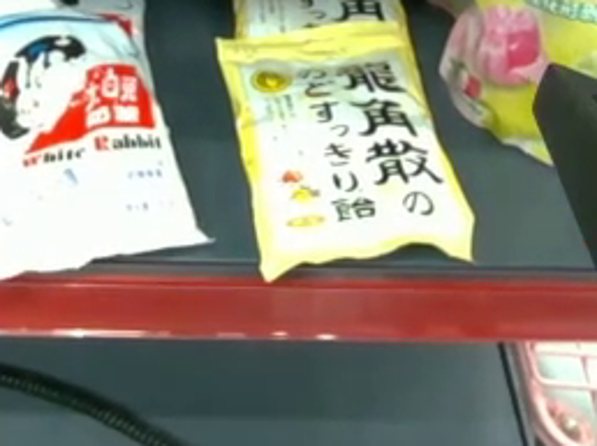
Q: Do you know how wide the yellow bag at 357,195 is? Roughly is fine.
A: 11 cm.
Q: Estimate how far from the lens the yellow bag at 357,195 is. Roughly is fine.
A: 42 cm.
